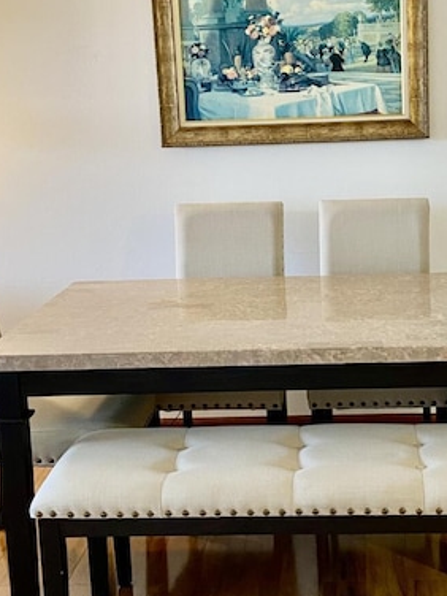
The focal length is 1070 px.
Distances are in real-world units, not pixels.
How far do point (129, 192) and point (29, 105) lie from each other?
0.49m

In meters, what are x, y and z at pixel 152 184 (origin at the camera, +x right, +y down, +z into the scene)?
(-0.26, -0.43, 4.09)

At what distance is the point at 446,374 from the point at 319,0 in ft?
6.22

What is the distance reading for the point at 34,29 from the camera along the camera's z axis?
13.2ft

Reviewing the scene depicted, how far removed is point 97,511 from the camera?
2.47 metres

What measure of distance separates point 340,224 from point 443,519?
1.38 meters

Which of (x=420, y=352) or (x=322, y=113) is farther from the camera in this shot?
(x=322, y=113)

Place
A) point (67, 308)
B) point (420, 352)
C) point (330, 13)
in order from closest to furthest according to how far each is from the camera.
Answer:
point (420, 352), point (67, 308), point (330, 13)

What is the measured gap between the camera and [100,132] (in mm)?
4073

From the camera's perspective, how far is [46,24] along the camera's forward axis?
4021 mm

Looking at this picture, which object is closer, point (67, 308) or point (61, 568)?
point (61, 568)

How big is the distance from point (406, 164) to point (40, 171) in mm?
1385

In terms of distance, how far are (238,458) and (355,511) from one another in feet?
1.01

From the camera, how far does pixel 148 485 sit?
2.46 m

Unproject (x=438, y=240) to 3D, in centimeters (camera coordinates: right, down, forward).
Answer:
(81, -22, 400)

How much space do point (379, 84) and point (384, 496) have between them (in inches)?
77.6

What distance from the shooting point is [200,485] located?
244 centimetres

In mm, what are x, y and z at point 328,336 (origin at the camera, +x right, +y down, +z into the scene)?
(255, 93, 2581)

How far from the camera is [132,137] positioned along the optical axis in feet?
13.3

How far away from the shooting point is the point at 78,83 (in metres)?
4.05

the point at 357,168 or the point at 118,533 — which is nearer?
the point at 118,533

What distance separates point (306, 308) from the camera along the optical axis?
9.58 ft

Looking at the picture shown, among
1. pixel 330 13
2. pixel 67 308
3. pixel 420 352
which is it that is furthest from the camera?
pixel 330 13
